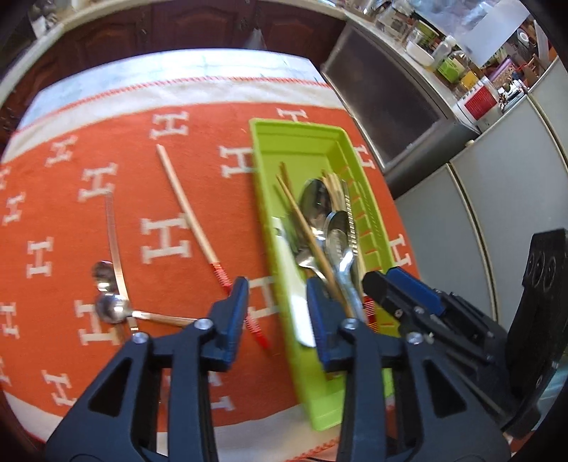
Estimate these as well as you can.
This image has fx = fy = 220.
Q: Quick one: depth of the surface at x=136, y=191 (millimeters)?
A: 193
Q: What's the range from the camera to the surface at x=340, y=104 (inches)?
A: 13.7
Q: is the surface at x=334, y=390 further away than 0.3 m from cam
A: nope
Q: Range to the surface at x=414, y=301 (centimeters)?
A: 10.9
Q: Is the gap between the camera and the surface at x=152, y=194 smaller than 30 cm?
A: yep
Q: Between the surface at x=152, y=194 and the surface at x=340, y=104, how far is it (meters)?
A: 0.345
